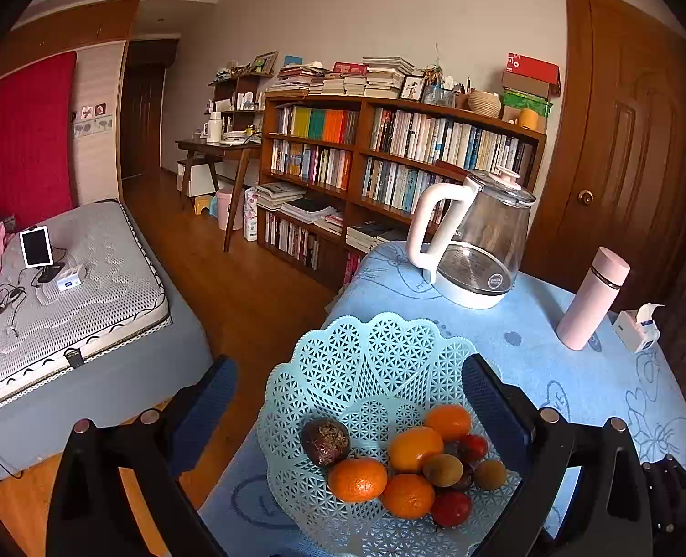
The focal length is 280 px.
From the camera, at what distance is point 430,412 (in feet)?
0.689

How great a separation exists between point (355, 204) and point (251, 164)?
3.826 feet

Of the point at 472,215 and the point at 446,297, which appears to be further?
the point at 446,297

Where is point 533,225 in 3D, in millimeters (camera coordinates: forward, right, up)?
(1041, 858, 239)

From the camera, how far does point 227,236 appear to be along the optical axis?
6.220 ft

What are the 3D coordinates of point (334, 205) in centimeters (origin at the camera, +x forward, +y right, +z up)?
(175.5, -5.5, 46.4)

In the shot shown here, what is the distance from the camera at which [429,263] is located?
0.403m

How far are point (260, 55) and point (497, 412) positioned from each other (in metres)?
2.686

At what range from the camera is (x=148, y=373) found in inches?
30.19

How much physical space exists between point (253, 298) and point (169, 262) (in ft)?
2.525

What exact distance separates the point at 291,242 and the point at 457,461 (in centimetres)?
181.6

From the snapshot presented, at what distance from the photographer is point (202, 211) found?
254.7 cm

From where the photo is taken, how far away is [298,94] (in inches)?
52.52

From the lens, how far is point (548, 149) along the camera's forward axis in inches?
34.37

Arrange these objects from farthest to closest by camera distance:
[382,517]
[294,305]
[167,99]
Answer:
[167,99], [294,305], [382,517]

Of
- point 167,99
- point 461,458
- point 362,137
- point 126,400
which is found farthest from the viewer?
point 167,99

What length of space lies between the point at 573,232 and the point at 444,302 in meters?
1.035

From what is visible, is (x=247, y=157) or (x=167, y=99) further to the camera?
(x=167, y=99)

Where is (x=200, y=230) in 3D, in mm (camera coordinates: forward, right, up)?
(2184, -1232, 411)

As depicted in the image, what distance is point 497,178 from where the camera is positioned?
1.084 ft

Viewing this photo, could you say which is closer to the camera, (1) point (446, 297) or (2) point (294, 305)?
(1) point (446, 297)

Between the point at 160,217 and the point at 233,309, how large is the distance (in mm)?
1731

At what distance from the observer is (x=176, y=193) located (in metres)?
3.022
